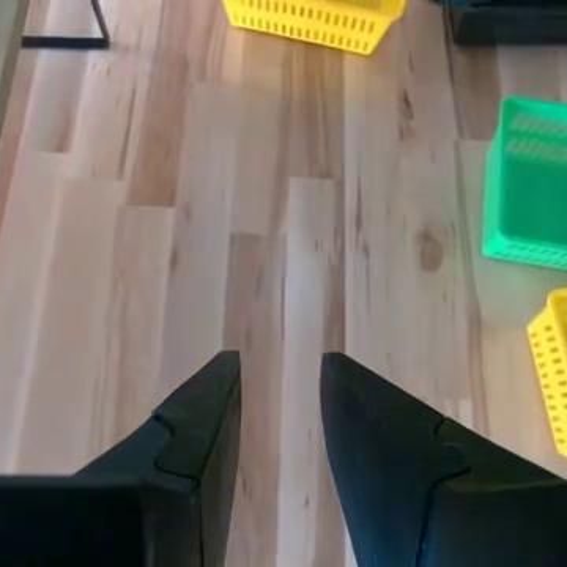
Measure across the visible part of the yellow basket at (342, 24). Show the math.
True span ≈ 12.5 cm
Edges: (241, 27), (388, 27)
Span in the image = 388 − 241 = 147 px
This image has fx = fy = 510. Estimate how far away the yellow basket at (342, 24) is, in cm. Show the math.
Distance from the camera = focal length × true span ÷ span in the image = 510 × 12.5 ÷ 147 = 43.4 cm
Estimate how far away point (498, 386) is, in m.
0.361
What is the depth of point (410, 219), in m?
0.398
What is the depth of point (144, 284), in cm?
38.4
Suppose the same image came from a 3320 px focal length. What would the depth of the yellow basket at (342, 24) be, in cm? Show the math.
Distance from the camera = focal length × true span ÷ span in the image = 3320 × 12.5 ÷ 147 = 282.3 cm
